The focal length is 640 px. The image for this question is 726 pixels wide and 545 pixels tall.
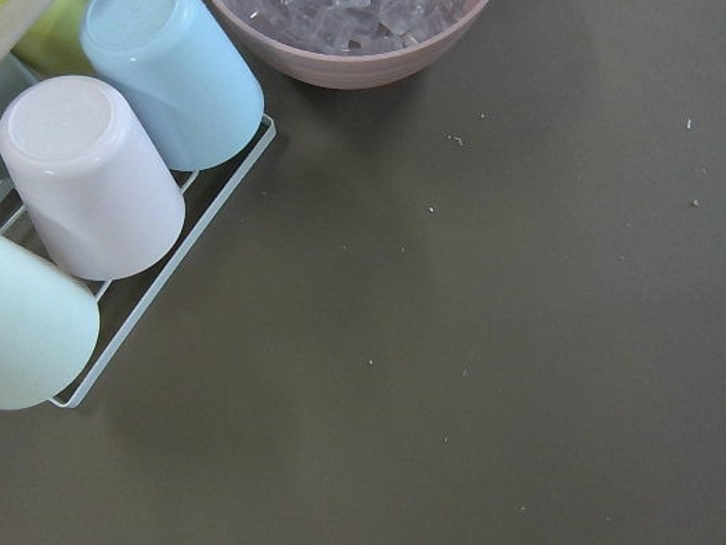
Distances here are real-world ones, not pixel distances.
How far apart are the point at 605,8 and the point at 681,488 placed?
0.342 metres

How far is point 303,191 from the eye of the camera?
44.4 centimetres

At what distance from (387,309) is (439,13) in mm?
197

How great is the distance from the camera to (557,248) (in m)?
0.437

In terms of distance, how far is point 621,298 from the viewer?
43.0cm

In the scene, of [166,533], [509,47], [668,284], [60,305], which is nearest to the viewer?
[60,305]

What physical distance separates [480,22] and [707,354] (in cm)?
28.1

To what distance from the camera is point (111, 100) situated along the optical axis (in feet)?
0.935

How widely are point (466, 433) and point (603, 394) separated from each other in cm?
9.1

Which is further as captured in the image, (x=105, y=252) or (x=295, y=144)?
(x=295, y=144)

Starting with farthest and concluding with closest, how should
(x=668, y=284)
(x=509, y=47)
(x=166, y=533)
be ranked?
(x=509, y=47)
(x=668, y=284)
(x=166, y=533)

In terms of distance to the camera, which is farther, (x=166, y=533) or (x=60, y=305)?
(x=166, y=533)

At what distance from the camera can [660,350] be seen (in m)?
0.422

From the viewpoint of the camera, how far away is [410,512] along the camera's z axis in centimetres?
39.5

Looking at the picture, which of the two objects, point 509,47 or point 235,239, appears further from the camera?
point 509,47

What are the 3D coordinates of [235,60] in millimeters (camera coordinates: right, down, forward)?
(-66, -110, 330)

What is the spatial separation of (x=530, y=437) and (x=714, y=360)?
0.431 ft

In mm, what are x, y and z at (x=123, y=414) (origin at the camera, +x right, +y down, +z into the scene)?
(-151, 90, 406)

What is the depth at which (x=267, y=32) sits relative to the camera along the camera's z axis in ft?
1.325

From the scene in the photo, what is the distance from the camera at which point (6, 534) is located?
387 millimetres

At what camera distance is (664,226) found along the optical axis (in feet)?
1.451

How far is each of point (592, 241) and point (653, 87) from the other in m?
0.129

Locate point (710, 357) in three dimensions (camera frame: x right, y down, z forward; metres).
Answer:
(0.224, 0.055, 0.421)
